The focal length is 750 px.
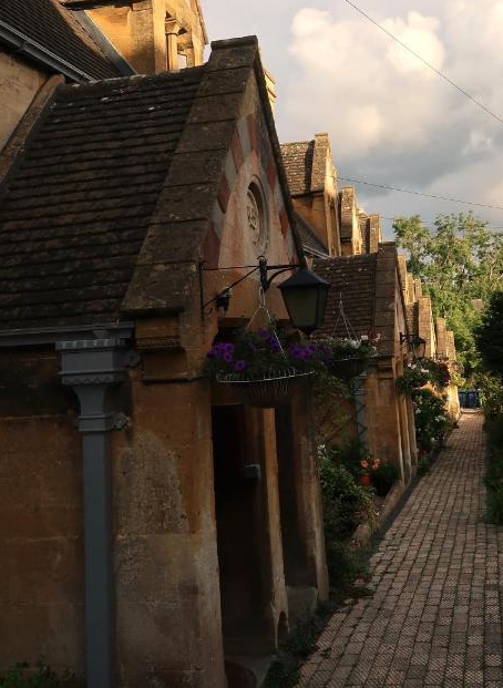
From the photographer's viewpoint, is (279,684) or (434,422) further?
(434,422)

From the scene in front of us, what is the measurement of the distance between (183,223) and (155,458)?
1897 mm

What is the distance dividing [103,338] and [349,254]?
21.5m

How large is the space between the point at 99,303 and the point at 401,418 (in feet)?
50.5

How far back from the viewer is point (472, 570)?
10.9 m

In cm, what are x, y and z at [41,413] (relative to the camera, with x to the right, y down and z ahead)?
(-166, 55, 599)

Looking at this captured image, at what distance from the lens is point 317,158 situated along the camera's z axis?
24.8m

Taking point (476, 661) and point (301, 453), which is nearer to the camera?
point (476, 661)

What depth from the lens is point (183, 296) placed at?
18.1 ft

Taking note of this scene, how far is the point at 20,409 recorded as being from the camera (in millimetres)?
6041

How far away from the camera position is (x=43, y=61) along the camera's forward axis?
8287mm

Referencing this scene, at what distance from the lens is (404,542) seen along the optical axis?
1296 centimetres

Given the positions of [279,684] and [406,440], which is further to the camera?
[406,440]

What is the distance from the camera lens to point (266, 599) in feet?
26.0

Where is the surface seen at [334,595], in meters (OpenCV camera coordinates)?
(1.09, 3.29, 9.97)

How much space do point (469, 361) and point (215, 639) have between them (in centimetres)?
4438

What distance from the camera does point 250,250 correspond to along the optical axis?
298 inches

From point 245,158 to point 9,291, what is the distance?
2621 millimetres

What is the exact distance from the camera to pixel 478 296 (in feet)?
213

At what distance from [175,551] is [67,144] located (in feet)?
14.2

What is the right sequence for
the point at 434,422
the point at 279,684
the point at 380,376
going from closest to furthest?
the point at 279,684 < the point at 380,376 < the point at 434,422

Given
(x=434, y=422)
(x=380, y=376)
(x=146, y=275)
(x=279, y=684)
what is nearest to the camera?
(x=146, y=275)

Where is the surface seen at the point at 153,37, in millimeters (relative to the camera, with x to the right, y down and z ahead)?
(-1593, -4979, 11874)
